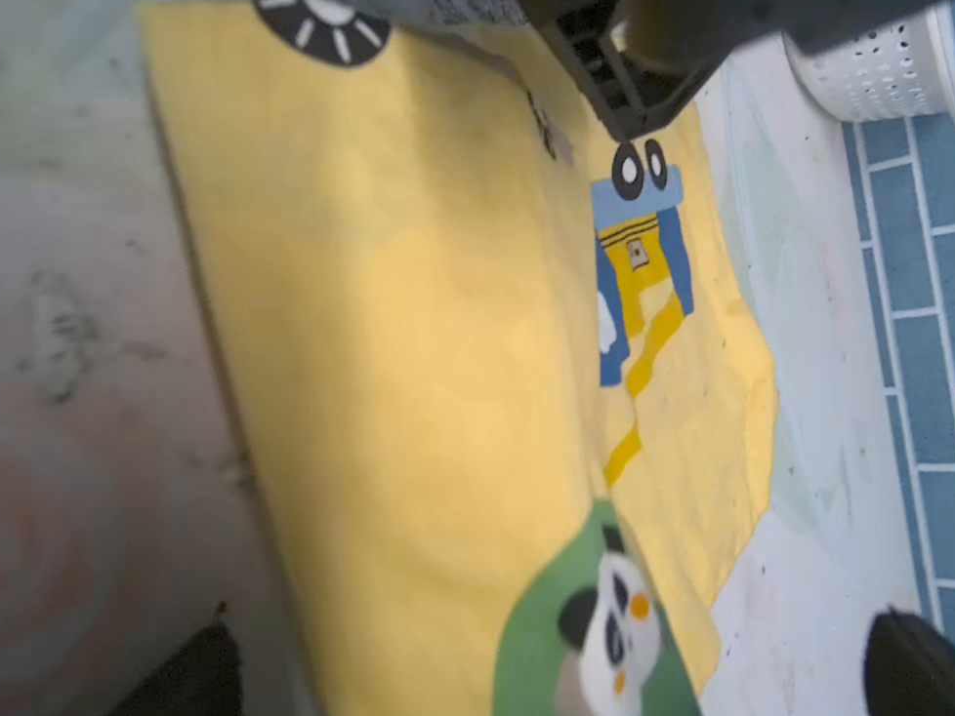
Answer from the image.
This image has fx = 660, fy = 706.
Question: Left or right of the gripper: the white perforated plastic basket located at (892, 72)?
Answer: right

Question: With 66 cm more along my pointing direction, would I still be short of the white perforated plastic basket? Write 1 for yes and 0 for no.
Answer: 0

